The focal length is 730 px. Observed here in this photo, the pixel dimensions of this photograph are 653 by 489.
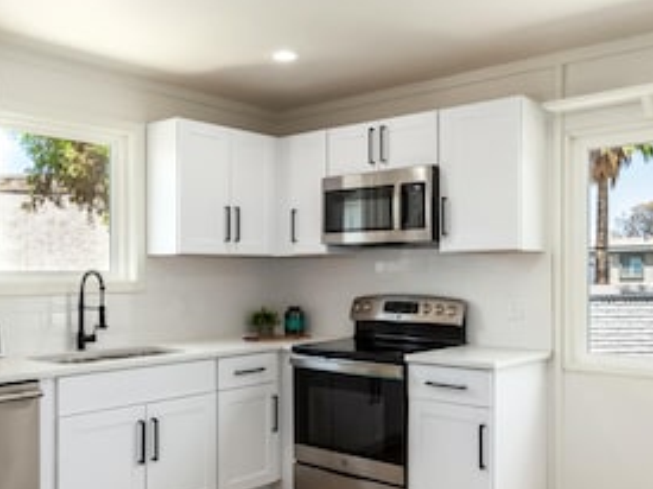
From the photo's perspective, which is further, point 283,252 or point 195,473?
point 283,252

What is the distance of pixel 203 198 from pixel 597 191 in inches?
84.2

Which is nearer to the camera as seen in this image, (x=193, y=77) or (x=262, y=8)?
(x=262, y=8)

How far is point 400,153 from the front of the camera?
403cm

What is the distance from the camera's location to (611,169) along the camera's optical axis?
3.81m

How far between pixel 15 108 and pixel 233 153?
126cm

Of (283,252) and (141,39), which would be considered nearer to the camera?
(141,39)

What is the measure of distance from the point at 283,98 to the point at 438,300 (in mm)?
1659

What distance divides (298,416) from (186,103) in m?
2.02

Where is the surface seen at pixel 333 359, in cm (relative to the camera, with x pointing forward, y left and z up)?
(391, -3, -62)

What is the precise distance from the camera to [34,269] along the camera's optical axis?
12.3ft

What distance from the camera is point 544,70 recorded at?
391cm

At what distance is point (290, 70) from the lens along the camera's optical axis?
407 cm

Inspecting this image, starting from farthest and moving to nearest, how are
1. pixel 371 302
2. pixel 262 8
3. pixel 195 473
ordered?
pixel 371 302 > pixel 195 473 > pixel 262 8

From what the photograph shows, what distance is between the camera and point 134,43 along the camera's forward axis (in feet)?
11.7

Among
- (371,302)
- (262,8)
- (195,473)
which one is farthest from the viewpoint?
(371,302)

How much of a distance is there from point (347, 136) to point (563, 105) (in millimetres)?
1201

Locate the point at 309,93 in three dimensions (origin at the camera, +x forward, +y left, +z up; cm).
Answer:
(464, 11, 96)

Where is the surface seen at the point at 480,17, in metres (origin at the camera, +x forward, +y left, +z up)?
(3.29, -0.68, 1.01)

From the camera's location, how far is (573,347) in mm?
3788

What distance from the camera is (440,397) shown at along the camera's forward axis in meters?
3.55

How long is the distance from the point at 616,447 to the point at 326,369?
1.49 m

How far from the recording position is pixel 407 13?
3218 mm
